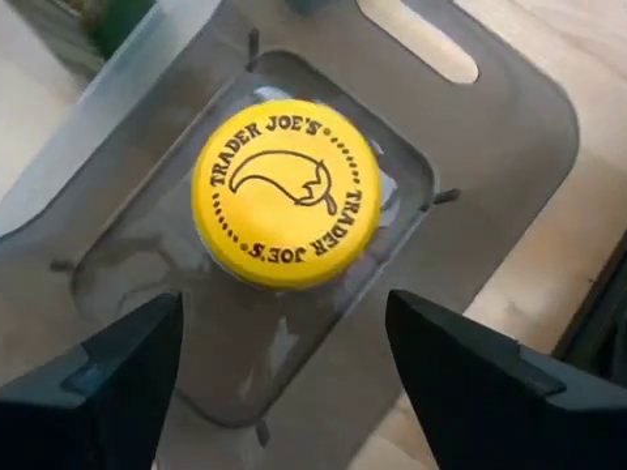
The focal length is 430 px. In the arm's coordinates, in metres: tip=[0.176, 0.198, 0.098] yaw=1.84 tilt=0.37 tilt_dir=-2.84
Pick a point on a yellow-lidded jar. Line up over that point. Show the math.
Yellow-lidded jar: at (285, 193)
Going straight down, the gripper lands at: (275, 272)
Offset right in the picture ≈ -0.002 m
Offset up in the picture ≈ 0.029 m
Picture right, in the arm's axes = (cos(yaw), sin(yaw)) = (cos(1.84), sin(1.84)) = (-0.266, 0.964)
Picture up, in the arm's axes = (-sin(yaw), cos(yaw)) = (-0.964, -0.266)
Move = offset right × picture right + offset up × picture up = -0.002 × (-0.266, 0.964) + 0.029 × (-0.964, -0.266) = (-0.027, -0.010) m
Goal = tip + move = (0.176, 0.198) + (-0.027, -0.010) = (0.149, 0.188) m
Length of the move = √((-0.027)² + (-0.010)²) = 0.029 m
Lined up already (within 0.02 m)? 0.029 ≥ 0.02, so no
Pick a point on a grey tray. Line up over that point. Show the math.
Grey tray: at (489, 118)
Going straight down, the gripper lands at: (275, 272)
Offset right in the picture ≈ 0.117 m
Offset up in the picture ≈ 0.086 m
Picture right, in the arm's axes = (cos(yaw), sin(yaw)) = (cos(1.84), sin(1.84)) = (-0.266, 0.964)
Picture up, in the arm's axes = (-sin(yaw), cos(yaw)) = (-0.964, -0.266)
Move = offset right × picture right + offset up × picture up = 0.117 × (-0.266, 0.964) + 0.086 × (-0.964, -0.266) = (-0.114, 0.090) m
Goal = tip + move = (0.176, 0.198) + (-0.114, 0.090) = (0.062, 0.288) m
Length of the move = √((-0.114)² + 0.090²) = 0.145 m
Lined up already (within 0.02 m)? 0.145 ≥ 0.02, so no
